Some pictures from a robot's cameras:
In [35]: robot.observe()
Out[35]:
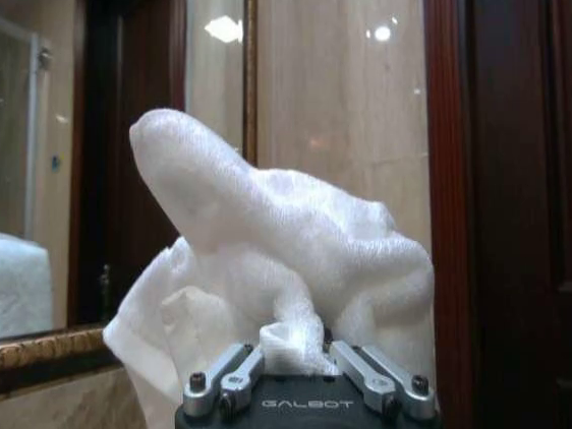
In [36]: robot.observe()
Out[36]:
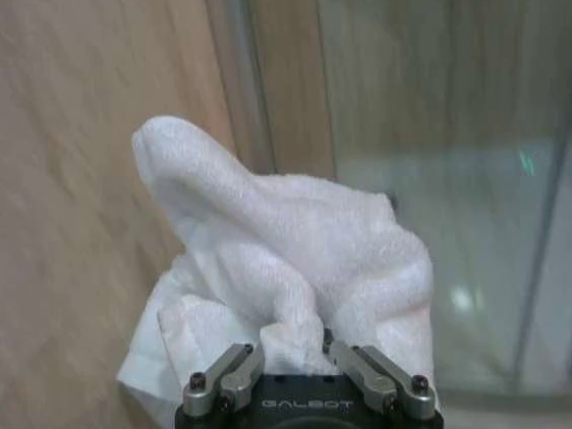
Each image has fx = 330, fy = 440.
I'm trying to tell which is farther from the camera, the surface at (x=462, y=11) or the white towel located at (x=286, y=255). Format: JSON {"estimate": "surface at (x=462, y=11)"}
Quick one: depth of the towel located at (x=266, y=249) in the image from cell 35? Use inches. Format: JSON {"estimate_in": 8.3}
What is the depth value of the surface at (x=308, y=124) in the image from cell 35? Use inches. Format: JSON {"estimate_in": 33.2}
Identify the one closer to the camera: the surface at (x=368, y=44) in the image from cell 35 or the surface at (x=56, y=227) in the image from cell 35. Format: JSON {"estimate": "surface at (x=368, y=44) in the image from cell 35"}
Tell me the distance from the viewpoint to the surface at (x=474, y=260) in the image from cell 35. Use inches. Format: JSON {"estimate_in": 24.8}
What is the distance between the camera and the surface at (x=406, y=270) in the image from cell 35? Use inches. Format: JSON {"estimate_in": 8.7}
